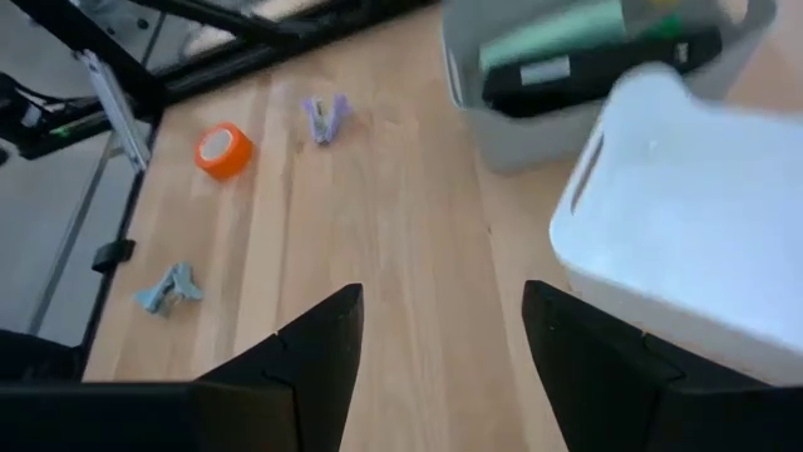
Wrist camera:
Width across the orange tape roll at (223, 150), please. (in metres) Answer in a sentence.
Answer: The orange tape roll at (223, 150) has a width of 0.058 metres.
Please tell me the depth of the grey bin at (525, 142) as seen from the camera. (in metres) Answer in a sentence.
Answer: The distance from the camera to the grey bin at (525, 142) is 0.300 metres.
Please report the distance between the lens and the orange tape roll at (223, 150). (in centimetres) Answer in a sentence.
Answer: The orange tape roll at (223, 150) appears at a camera distance of 45.1 centimetres.
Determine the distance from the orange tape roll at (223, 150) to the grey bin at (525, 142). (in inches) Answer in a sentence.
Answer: The grey bin at (525, 142) lies at a distance from the orange tape roll at (223, 150) of about 12.9 inches.
